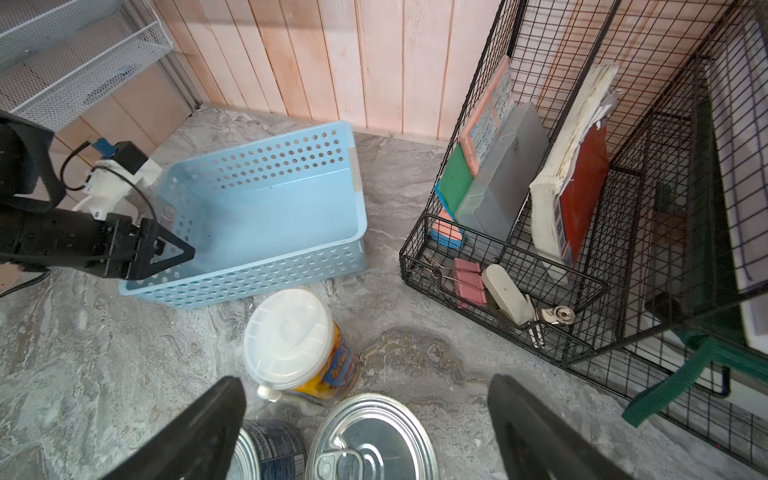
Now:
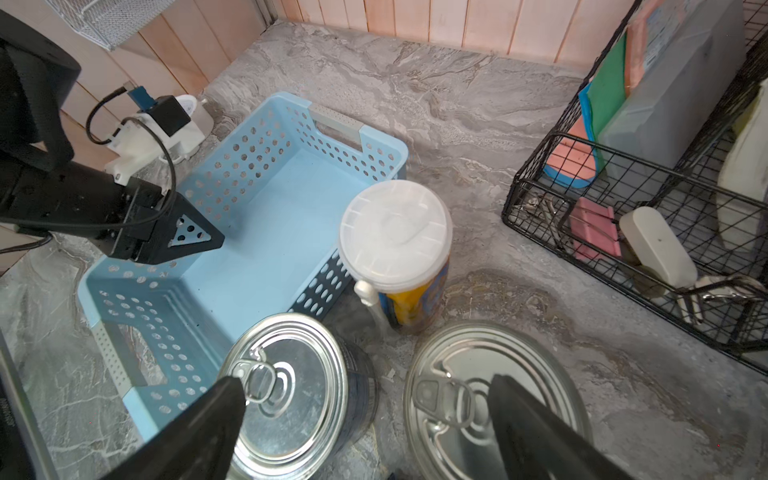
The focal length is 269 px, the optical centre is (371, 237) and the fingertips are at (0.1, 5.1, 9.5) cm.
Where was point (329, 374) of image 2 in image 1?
[245, 469]
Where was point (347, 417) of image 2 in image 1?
out of view
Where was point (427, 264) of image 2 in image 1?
[313, 361]
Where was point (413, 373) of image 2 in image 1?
[316, 452]
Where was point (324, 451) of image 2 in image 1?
out of view
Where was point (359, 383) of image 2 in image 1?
[279, 468]
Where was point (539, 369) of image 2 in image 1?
[414, 431]
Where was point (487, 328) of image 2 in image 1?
[372, 399]
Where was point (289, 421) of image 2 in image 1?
out of view
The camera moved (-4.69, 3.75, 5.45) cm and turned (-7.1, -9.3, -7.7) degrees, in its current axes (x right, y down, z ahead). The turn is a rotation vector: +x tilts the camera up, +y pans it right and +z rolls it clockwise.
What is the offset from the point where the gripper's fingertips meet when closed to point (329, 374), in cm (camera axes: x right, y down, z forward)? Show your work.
Match in image 1: (245, 469)
Lens distortion: small
With the camera's turn undone = (245, 469) rotated by (7.1, 9.3, 7.7) degrees = (280, 391)
Disparity in x = 280 - 329 = -49 px
Pixels from centre = 280 - 371 = -91 px
Depth = (focal length · move right - pixels from centre · move ahead) / disparity = (269 · (-4.69) - (-91) · 5.45) / (-49) = (-1261.61 - (-495.95)) / (-49) = -765.66 / (-49) = 15.6 cm
Right of the camera ≈ -2.5 cm
Down from the camera ≈ 7.4 cm
From the fingertips = (right, down, depth) - fingertips = (-2.5, 7.4, 15.6) - (0.1, 5.1, 9.5) = (-2.6, 2.3, 6.1) cm
Between the fingers? no
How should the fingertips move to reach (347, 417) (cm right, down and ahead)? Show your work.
Match in image 1: out of view, so can't triangulate
Depth by eye ≈ 14.5 cm
Right of the camera ≈ -1.3 cm
Down from the camera ≈ 9.0 cm
From the fingertips = (right, down, depth) - fingertips = (-1.3, 9.0, 14.5) - (0.1, 5.1, 9.5) = (-1.4, 3.9, 5.0) cm
Between the fingers? no
